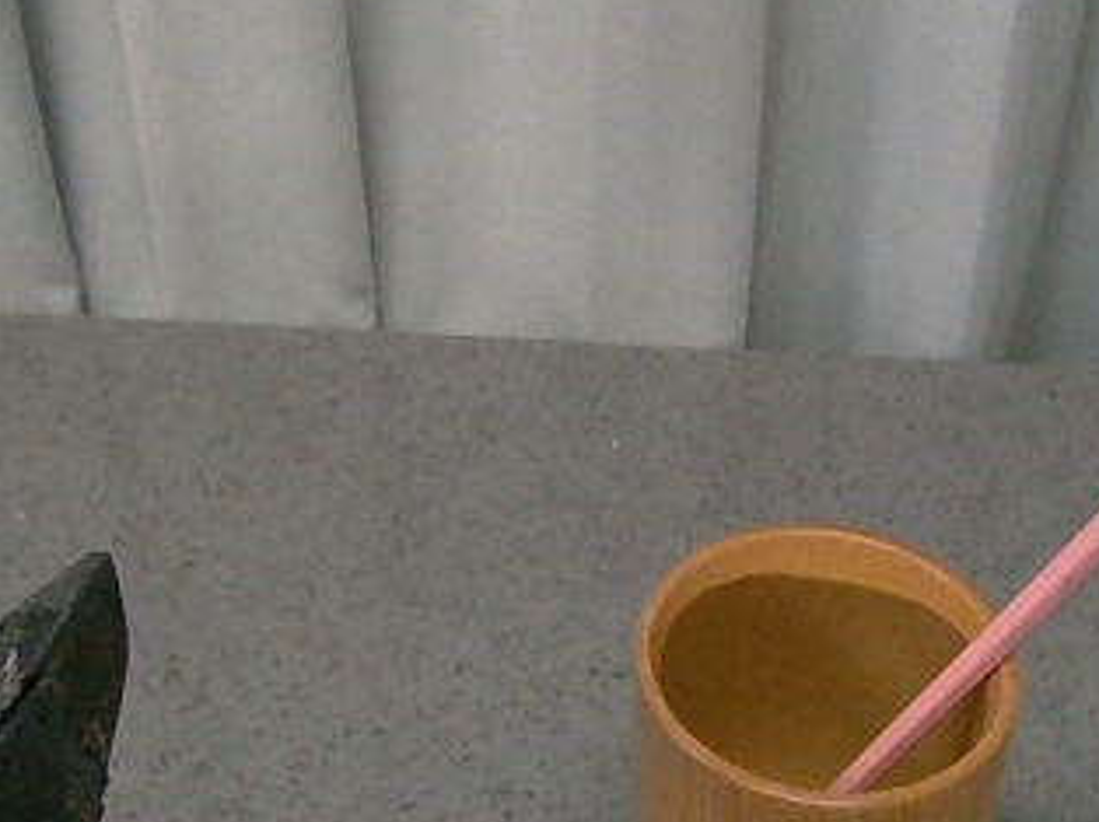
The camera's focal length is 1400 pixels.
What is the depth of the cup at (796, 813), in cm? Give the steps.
True size: about 7.6 cm
Opposite edges: (638, 813), (992, 813)
Size in pixels = 992 - 638 = 354 px
Distance = focal length * true size / size in pixels = 1400 * 7.6 / 354 = 30.1 cm
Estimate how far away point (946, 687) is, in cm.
29.2
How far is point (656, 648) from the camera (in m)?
0.308
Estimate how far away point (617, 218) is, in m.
0.605
